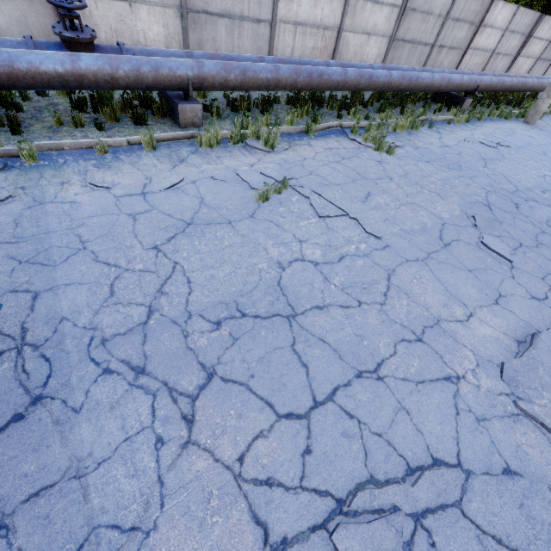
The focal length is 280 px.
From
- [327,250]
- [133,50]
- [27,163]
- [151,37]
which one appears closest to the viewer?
[327,250]

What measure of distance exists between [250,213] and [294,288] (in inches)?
68.1

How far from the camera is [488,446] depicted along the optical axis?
2.56m

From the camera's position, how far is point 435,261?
4410 millimetres

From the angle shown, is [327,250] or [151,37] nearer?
[327,250]

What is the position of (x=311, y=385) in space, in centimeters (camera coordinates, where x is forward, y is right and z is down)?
(272, 35, 108)

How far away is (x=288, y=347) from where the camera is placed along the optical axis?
9.77 feet

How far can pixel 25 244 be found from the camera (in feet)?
11.3

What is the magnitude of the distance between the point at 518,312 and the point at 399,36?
13.0 metres

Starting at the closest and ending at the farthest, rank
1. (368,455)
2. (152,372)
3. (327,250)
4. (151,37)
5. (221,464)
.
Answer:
1. (221,464)
2. (368,455)
3. (152,372)
4. (327,250)
5. (151,37)

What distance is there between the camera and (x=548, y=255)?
5.03 m

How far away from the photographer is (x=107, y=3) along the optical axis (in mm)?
6688

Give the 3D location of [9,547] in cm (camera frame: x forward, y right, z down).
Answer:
(173, -167, 171)

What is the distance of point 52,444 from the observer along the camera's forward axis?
2111 mm

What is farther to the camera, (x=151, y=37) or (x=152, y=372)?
(x=151, y=37)

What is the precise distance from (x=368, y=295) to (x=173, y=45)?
905 cm

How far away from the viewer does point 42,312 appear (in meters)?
2.85

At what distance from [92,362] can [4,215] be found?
2808mm

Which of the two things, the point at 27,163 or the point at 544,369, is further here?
the point at 27,163

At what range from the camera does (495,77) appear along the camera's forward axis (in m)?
12.3

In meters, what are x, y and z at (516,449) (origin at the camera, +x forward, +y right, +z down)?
(2.58, 2.25, 1.63)

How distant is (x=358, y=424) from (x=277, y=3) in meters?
11.4

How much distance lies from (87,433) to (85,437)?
0.10 feet
